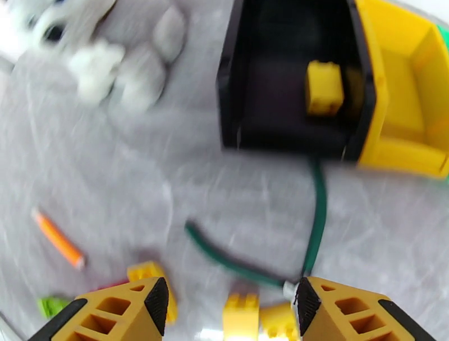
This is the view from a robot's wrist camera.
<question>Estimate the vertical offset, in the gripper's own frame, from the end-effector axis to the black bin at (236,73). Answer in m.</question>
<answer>up 0.073</answer>
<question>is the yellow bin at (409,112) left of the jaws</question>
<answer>No</answer>
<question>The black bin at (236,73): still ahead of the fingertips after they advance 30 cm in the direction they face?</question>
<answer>No</answer>
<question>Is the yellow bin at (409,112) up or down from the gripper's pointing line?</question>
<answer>up</answer>
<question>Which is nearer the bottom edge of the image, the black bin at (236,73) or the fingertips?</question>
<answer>The fingertips</answer>
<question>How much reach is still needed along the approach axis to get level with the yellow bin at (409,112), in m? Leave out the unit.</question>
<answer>0.157</answer>
